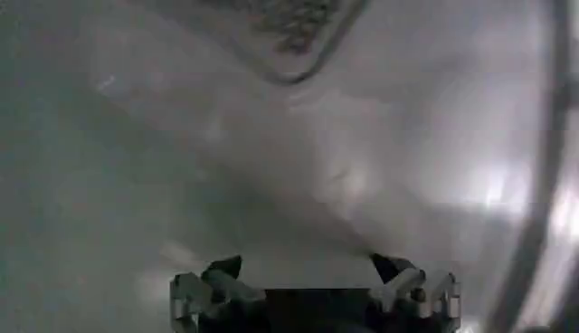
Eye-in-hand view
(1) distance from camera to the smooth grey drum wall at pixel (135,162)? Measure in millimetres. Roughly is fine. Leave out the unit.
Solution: 159
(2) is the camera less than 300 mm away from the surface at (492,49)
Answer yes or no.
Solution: Yes.
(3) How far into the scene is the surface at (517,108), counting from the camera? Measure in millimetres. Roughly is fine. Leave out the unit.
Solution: 203
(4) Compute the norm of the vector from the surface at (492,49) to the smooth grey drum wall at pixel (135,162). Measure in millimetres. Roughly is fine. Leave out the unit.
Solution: 231
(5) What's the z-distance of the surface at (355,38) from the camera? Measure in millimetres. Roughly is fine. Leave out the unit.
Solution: 178
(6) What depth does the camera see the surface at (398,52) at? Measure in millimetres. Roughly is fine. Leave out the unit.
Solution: 184
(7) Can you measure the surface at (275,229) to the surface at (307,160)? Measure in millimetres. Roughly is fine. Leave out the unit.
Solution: 46
